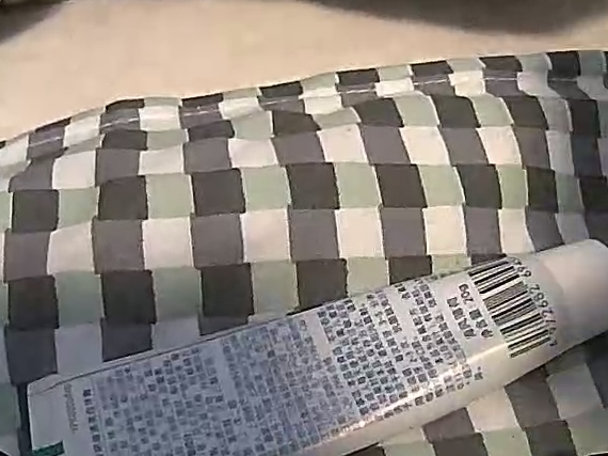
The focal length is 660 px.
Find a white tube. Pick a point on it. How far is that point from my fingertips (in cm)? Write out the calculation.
Where the fingertips would meet: pixel (294, 439), depth ≈ 13.1 cm
White tube: pixel (160, 433), depth ≈ 10.7 cm
Forward = object depth - fingertip depth = 10.7 - 13.1 = -2.4 cm
Right of the fingertips ≈ -2.2 cm
Down from the fingertips ≈ -0.7 cm
Total distance = √(forward² + right² + down²) = √((-2.4)² + (-2.2)² + (-0.7)²) = 3.3 cm
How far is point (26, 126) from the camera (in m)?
0.173
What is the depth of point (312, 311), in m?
0.120
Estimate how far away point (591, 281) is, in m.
0.118
